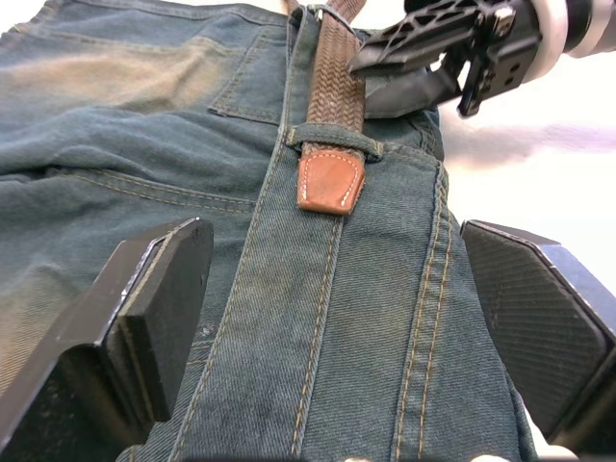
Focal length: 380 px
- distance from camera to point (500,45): 19.3 cm
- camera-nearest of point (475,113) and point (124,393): point (124,393)
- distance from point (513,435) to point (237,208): 15.6 cm
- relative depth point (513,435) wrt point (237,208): -6.8 cm
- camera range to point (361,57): 20.3 cm
